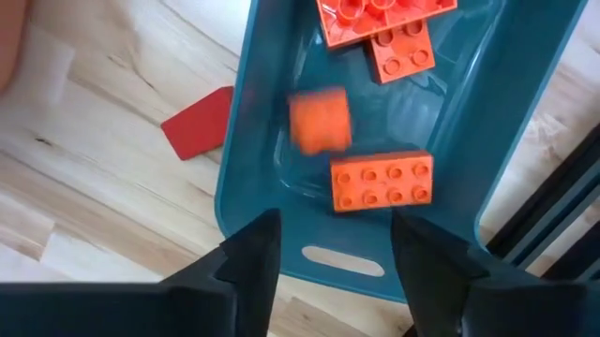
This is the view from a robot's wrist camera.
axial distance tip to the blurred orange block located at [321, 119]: 76 millimetres.
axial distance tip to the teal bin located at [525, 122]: 57 millimetres.
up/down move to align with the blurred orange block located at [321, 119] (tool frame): 23 millimetres up.
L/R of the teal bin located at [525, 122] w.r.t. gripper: Right.
